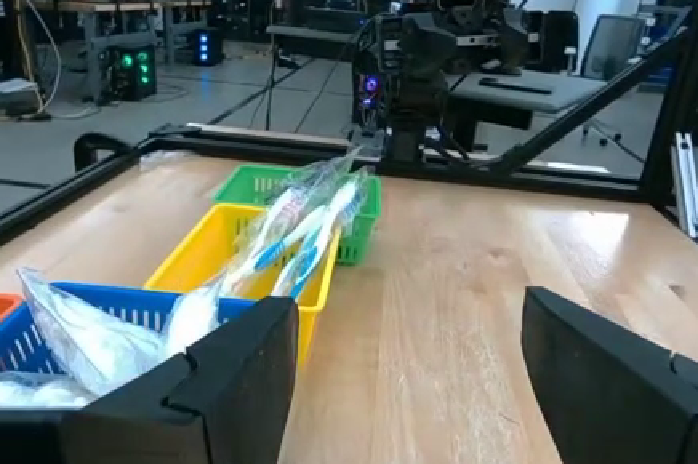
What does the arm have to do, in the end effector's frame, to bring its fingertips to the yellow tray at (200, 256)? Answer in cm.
left by 13.6, down by 11.5, forward by 27.5
